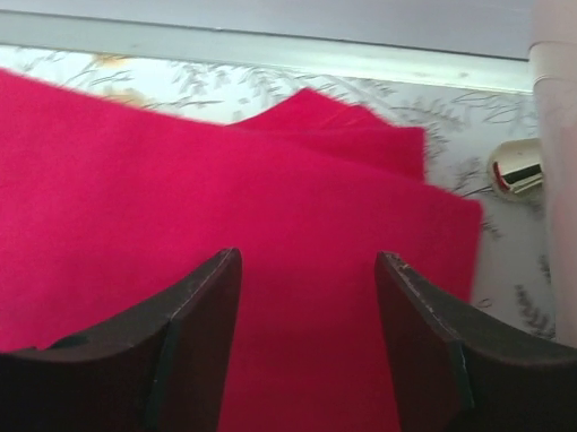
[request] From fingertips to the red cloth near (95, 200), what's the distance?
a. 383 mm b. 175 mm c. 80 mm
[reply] c
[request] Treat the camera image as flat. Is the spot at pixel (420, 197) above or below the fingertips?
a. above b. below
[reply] a
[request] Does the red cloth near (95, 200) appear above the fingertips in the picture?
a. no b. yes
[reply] b
